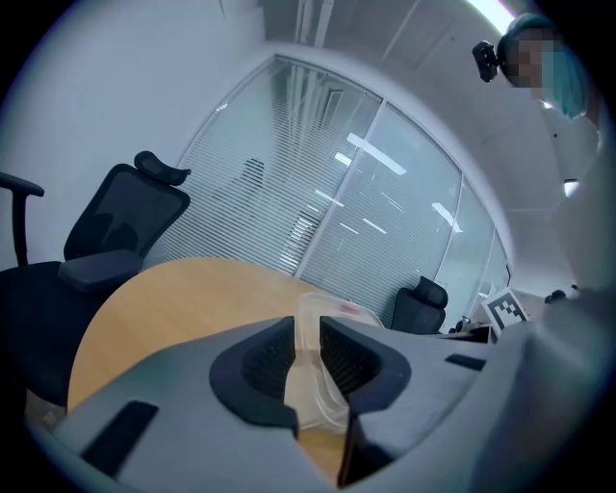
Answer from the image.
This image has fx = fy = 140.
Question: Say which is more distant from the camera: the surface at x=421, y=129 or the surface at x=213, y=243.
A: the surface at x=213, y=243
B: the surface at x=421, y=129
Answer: B: the surface at x=421, y=129

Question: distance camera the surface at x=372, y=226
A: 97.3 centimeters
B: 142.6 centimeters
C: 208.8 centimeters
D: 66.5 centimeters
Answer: A: 97.3 centimeters

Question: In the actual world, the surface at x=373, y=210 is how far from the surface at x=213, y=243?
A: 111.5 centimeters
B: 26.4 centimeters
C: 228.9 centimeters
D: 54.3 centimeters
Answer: A: 111.5 centimeters

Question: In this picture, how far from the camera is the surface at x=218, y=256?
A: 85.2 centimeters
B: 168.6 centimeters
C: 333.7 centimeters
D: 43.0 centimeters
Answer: A: 85.2 centimeters

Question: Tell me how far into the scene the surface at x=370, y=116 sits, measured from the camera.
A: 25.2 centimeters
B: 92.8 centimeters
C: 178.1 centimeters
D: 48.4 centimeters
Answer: B: 92.8 centimeters

